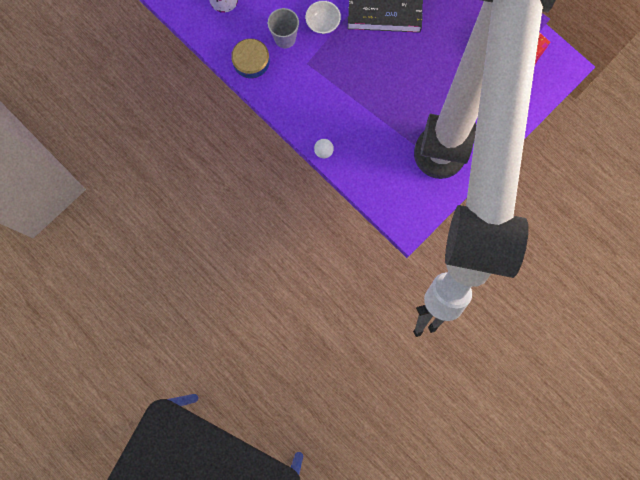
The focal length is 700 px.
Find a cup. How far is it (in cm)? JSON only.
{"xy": [283, 27], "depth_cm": 161.3}
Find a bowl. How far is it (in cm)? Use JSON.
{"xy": [323, 17], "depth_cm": 162.5}
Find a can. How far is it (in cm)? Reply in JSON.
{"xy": [250, 58], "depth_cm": 157.5}
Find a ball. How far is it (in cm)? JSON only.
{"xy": [323, 148], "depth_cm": 152.9}
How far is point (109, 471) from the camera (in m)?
2.201
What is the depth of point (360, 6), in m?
1.604
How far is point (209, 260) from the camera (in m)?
2.318
